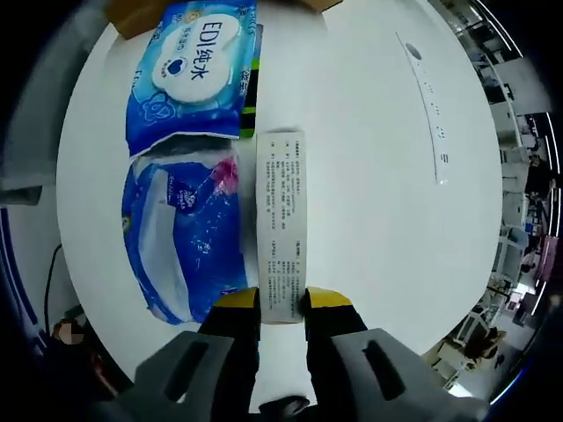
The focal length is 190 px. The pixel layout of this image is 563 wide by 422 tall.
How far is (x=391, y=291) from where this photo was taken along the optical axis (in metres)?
0.202

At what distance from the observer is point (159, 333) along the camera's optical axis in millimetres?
155

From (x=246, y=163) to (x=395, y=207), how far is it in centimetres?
17.1

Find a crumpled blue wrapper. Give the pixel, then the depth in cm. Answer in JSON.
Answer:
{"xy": [180, 237], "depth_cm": 9.2}

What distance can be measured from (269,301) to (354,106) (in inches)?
7.89

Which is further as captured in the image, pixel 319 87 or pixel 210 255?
pixel 319 87

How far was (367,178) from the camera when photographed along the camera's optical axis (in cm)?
17.8

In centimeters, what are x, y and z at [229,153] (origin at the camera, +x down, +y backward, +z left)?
(-3.9, -12.4, 3.8)

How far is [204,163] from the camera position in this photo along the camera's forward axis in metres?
0.112

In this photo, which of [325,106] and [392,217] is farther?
[392,217]

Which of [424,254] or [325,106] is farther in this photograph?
[424,254]

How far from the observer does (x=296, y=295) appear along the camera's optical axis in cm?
10.2

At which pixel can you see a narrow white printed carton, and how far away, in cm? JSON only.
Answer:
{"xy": [281, 224], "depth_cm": 10.0}

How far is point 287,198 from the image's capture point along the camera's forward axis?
3.90 inches

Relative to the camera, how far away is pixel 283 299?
0.102 m

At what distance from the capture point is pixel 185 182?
101mm

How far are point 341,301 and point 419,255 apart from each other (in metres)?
0.199

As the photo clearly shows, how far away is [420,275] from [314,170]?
0.232m

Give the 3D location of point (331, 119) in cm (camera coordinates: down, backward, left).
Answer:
(-8.9, -16.7, -4.9)
